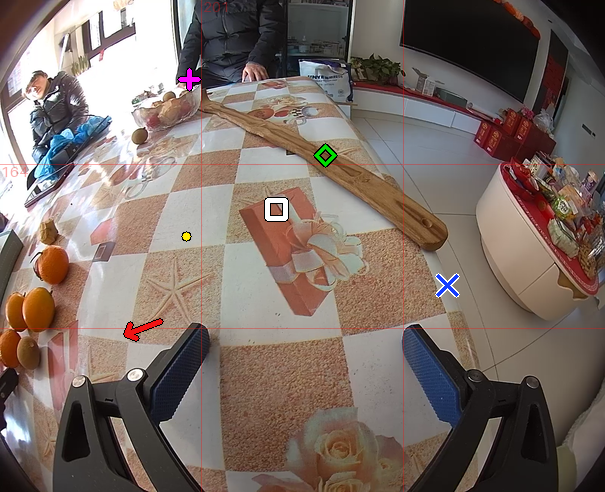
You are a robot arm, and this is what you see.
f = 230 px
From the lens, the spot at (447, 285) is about 127 millimeters away.
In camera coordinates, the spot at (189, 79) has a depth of 771 millimeters.
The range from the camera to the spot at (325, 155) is 191 millimeters.
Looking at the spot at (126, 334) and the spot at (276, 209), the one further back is the spot at (276, 209).
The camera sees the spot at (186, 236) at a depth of 150 millimeters.
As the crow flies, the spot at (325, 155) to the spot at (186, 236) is 133 millimeters.
